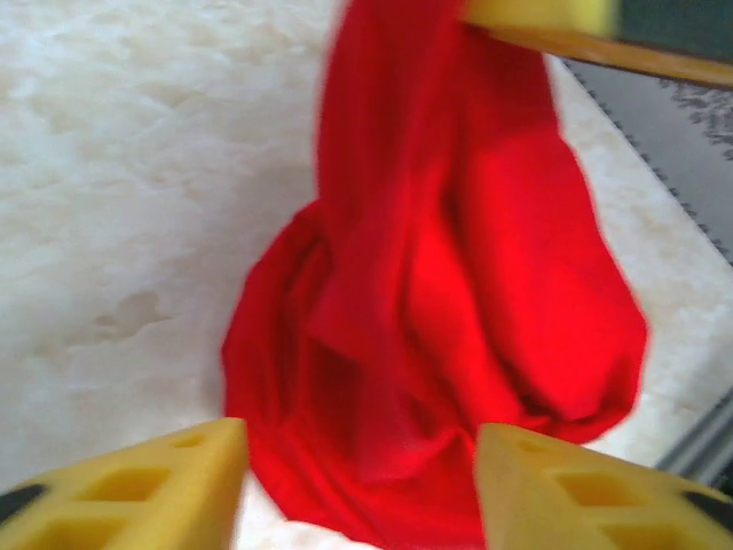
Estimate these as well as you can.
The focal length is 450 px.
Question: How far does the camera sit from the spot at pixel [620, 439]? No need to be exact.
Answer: The spot at pixel [620, 439] sits about 0.36m away.

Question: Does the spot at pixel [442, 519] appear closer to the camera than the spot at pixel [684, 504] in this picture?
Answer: no

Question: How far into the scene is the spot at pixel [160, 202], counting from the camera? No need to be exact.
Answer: Close to 0.33m.

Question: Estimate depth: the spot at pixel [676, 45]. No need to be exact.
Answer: It's roughly 0.07m from the lens.

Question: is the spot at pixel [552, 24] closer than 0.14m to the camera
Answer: yes

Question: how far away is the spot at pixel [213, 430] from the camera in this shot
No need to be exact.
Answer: Looks like 0.08m.

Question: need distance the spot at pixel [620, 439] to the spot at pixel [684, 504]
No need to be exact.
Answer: Close to 0.36m.

